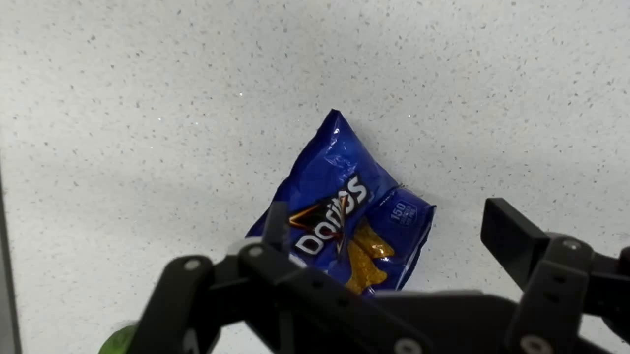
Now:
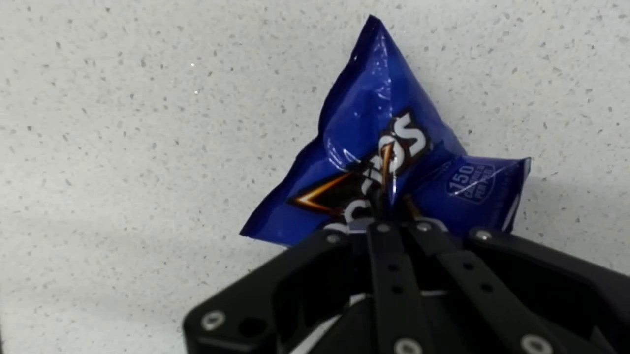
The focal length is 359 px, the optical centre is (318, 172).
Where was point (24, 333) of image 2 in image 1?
[35, 290]
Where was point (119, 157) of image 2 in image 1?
[116, 168]
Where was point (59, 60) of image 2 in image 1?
[72, 97]
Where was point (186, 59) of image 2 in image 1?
[170, 105]
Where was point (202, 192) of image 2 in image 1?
[179, 196]
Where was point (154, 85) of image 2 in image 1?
[146, 121]
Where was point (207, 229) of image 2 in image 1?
[182, 221]
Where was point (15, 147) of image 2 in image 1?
[33, 156]
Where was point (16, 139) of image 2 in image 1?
[35, 151]
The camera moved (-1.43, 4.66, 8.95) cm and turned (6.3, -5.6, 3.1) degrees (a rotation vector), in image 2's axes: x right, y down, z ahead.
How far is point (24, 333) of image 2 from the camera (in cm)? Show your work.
Same point in image 1: (35, 290)
Lens distortion: small
Without the rotation = (35, 290) rotated by (-6.3, 5.6, -3.1) degrees = (85, 340)
Parallax in x = 85 - 24 = 61 px
Pixels from centre = 85 - 318 = -233 px
Depth = (focal length * move right - pixels from centre * move ahead) / parallax = (359 * (-1.43) - (-233) * 8.95) / 61 = (-513.37 - (-2085.35)) / 61 = 1571.98 / 61 = 25.8 cm
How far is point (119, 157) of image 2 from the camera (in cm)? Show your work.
Same point in image 1: (116, 168)
Lens distortion: small
Without the rotation = (116, 168) rotated by (-6.3, 5.6, -3.1) degrees = (160, 216)
Parallax in y = 216 - 157 = 59 px
Pixels from centre = 216 - 172 = 44 px
Depth = (focal length * move down - pixels from centre * move ahead) / parallax = (359 * 4.66 - 44 * 8.95) / 59 = (1672.94 - 393.8) / 59 = 1279.14 / 59 = 21.7 cm
